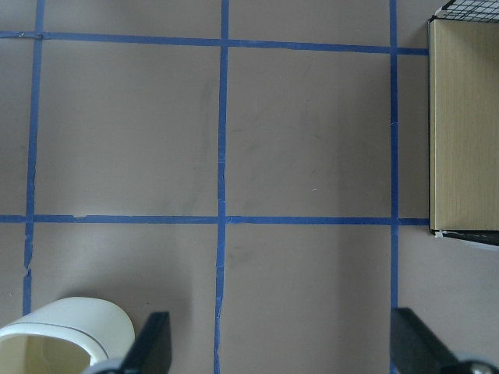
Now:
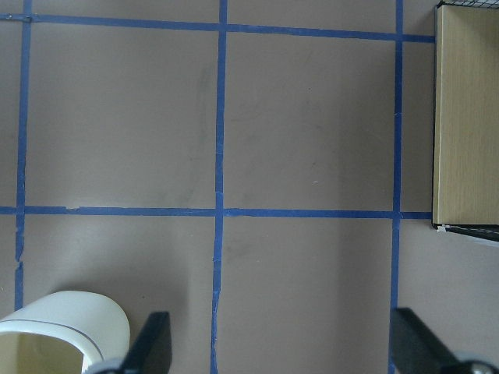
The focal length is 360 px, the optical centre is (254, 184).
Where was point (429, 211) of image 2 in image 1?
[427, 217]
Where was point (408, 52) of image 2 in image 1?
[402, 64]
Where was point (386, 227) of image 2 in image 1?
[385, 234]
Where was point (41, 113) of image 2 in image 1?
[51, 125]
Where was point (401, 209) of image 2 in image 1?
[399, 216]
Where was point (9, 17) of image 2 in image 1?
[22, 35]
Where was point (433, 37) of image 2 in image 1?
[426, 49]
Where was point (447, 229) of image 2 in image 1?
[444, 234]
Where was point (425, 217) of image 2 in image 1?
[423, 224]
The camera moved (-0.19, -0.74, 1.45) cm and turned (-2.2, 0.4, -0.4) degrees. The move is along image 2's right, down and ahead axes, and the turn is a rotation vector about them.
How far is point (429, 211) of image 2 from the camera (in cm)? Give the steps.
Match in image 1: (427, 217)
Lens distortion: small
Without the rotation = (427, 217) rotated by (2.2, -0.4, 0.4) degrees = (423, 204)
Shift in y = 204 − 211 = -7 px, too small to triangulate
Estimated depth ≈ 48.6 cm
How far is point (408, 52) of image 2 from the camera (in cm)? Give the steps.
Match in image 1: (402, 64)
Lens distortion: small
Without the rotation = (402, 64) rotated by (2.2, -0.4, 0.4) degrees = (402, 50)
Shift in x = 402 − 408 = -6 px, too small to triangulate
Estimated depth ≈ 48.2 cm
